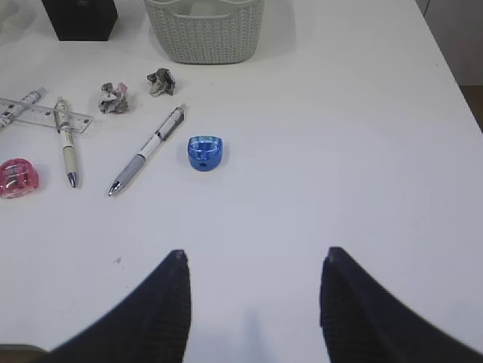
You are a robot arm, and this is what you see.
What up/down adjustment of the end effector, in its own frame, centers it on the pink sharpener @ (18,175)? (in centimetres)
9.2 down
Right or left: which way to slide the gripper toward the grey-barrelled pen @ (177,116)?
left
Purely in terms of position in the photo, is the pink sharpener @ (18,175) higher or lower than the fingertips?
higher
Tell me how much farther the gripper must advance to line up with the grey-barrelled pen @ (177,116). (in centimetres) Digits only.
35.8
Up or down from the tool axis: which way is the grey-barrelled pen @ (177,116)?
down
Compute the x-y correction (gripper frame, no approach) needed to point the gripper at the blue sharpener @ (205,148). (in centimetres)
4.7 to the left, 7.5 down
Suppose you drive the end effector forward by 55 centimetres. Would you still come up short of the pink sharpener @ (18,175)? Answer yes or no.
no
